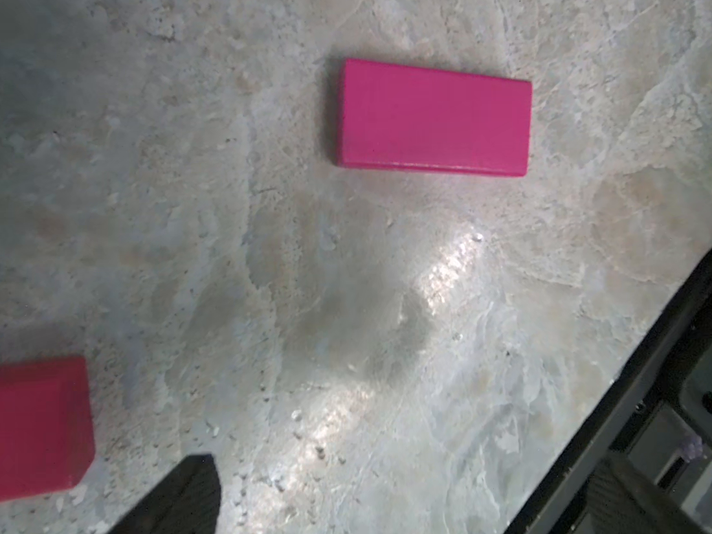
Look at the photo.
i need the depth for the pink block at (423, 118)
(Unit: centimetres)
13.1 cm
